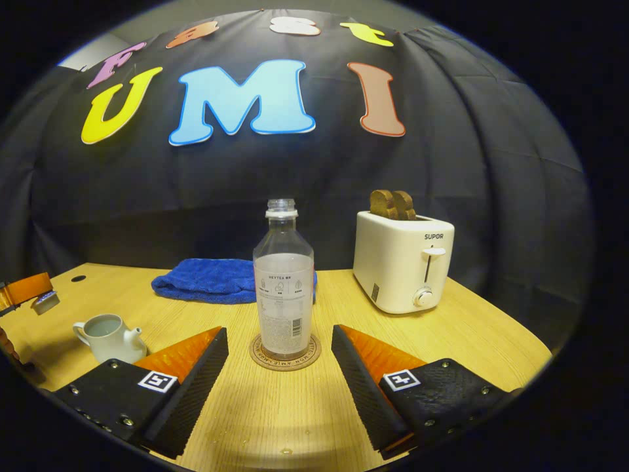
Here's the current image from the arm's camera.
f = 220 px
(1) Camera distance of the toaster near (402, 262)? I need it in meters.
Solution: Its depth is about 0.266 meters.
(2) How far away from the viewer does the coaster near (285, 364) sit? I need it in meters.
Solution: Somewhere near 0.186 meters.
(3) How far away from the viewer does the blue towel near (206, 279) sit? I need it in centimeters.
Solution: Somewhere near 34.7 centimeters.
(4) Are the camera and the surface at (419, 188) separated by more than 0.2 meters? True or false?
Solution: True
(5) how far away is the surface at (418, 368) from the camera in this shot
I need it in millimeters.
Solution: It's 71 millimeters away.
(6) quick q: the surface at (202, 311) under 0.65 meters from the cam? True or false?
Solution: True
